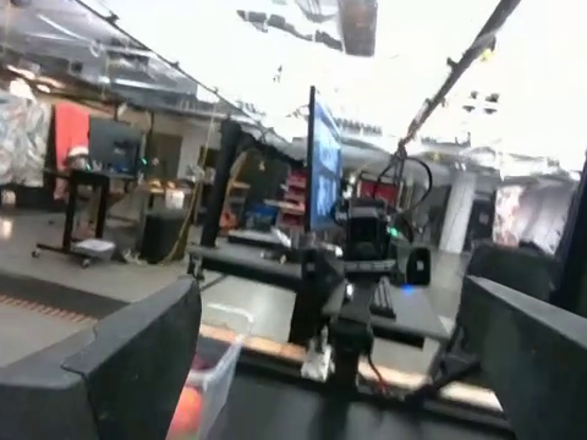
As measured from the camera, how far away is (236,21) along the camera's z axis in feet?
15.912

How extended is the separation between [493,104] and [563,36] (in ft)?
3.342

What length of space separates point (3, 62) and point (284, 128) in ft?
12.452

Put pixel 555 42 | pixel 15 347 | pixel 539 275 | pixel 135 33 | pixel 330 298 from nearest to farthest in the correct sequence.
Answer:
pixel 330 298, pixel 539 275, pixel 15 347, pixel 555 42, pixel 135 33

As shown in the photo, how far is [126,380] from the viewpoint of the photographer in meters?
0.069

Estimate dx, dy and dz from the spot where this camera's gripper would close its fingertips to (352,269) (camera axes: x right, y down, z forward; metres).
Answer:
(0.075, 0.052, 0.463)

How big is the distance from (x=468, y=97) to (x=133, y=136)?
417.2cm

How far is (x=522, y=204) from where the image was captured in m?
4.508

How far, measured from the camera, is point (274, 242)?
1401 millimetres

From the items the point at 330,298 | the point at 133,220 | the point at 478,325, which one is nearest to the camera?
the point at 478,325

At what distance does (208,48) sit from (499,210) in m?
4.141

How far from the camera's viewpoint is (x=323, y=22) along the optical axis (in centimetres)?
441.6

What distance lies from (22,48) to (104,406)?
6798 millimetres

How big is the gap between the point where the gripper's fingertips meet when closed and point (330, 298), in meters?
1.050

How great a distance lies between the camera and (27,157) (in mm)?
5388

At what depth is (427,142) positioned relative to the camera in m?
5.190

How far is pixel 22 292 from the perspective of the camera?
3.320 meters

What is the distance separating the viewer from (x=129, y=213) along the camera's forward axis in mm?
5265

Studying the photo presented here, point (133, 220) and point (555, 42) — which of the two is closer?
point (555, 42)

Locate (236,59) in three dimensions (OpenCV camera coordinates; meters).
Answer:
(-0.749, -2.119, 5.237)

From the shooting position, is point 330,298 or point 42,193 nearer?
point 330,298

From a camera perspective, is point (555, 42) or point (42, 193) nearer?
point (555, 42)

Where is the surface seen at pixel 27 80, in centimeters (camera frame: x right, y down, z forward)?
(-361.4, -190.2, 538.8)

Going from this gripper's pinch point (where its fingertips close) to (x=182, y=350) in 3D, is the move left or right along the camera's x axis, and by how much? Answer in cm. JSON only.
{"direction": "left", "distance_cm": 3.7}

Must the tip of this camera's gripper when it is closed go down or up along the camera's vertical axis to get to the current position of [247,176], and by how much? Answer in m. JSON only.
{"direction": "up", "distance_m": 0.575}

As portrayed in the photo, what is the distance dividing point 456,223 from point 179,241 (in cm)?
352.9

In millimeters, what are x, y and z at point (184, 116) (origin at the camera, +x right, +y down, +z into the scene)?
(-1559, -1472, 5671)
